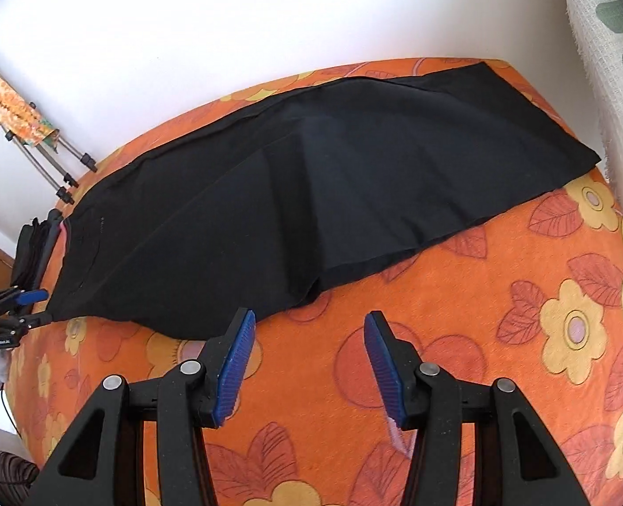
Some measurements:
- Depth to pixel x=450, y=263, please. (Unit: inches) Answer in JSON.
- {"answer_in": 6.2}
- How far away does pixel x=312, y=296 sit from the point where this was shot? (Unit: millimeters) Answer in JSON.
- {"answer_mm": 165}
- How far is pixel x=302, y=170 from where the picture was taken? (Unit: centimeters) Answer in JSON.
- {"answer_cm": 20.1}
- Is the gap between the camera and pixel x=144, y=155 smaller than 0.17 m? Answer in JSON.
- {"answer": false}
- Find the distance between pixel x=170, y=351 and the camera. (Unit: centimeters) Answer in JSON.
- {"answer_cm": 18.0}
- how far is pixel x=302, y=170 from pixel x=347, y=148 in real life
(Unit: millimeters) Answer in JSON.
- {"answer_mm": 45}
